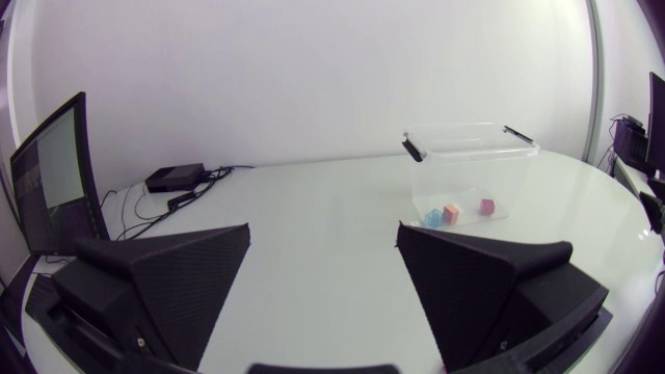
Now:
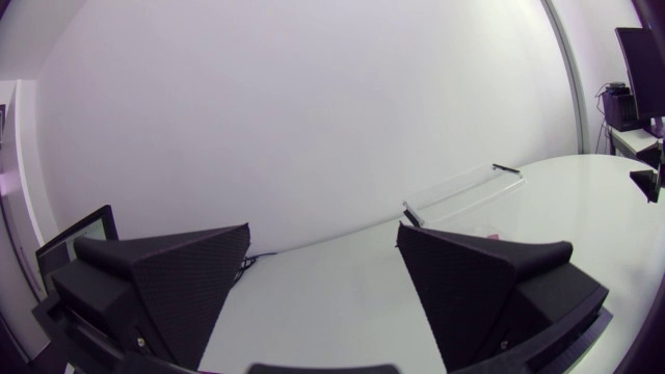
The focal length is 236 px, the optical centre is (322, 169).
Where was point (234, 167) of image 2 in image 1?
[227, 69]
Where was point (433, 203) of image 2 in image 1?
[435, 143]
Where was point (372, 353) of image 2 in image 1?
[340, 295]
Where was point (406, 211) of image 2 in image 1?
[406, 142]
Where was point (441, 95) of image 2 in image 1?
[462, 44]
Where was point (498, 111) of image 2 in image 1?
[515, 82]
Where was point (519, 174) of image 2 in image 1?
[531, 142]
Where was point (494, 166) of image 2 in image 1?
[505, 128]
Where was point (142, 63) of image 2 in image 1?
out of view
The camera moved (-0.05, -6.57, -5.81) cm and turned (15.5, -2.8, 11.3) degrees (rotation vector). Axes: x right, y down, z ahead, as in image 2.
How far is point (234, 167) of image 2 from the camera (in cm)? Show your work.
In image 1: (227, 69)
Lens distortion: too large to triangulate
Depth ≈ 82.0 cm
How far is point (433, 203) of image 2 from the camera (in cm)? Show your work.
In image 1: (435, 143)
Lens distortion: too large to triangulate
Depth ≈ 55.3 cm
